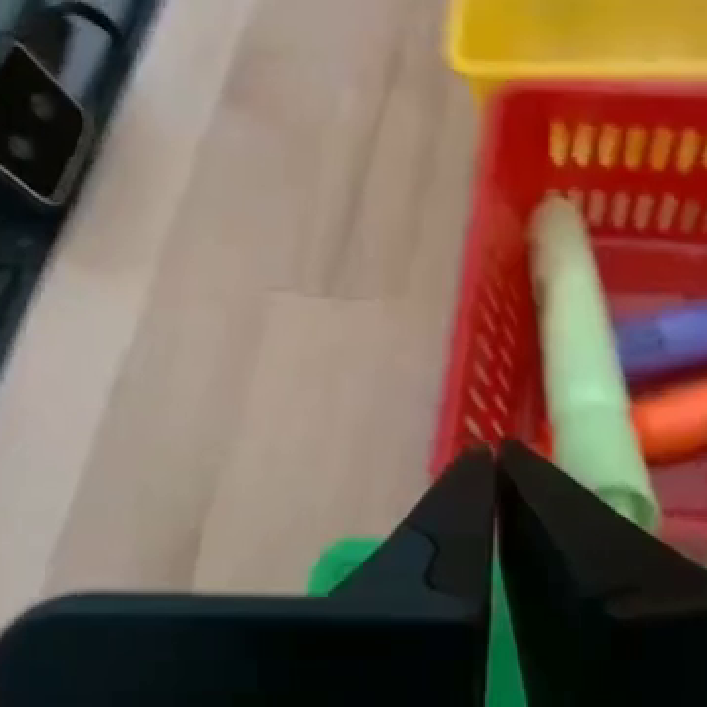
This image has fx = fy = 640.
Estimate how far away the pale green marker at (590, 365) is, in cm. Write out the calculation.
Physical size ≈ 1.7 cm
Edge pixels: (545, 377), (619, 358)
Apparent size = √((619 − 545)² + (377 − 358)²) = 76 px
Depth = focal length × physical size ÷ apparent size = 640 × 1.7 ÷ 76 = 14.3 cm
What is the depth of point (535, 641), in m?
0.080
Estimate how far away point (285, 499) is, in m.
0.190
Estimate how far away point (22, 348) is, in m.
0.220
